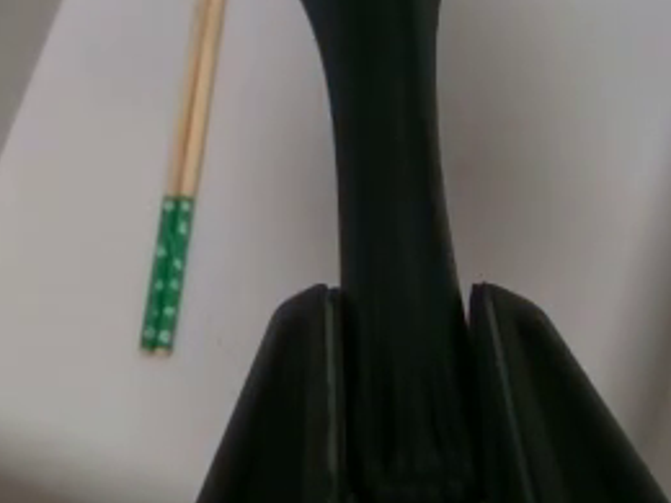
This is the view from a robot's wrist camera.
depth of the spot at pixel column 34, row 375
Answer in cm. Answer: Approx. 37.9 cm
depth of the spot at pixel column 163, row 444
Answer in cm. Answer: Approx. 36.7 cm
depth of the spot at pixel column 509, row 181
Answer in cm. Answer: Approx. 38.3 cm
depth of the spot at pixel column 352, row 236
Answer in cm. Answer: Approx. 13.7 cm
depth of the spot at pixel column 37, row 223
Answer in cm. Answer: Approx. 39.7 cm
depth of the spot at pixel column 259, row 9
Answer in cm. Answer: Approx. 41.6 cm
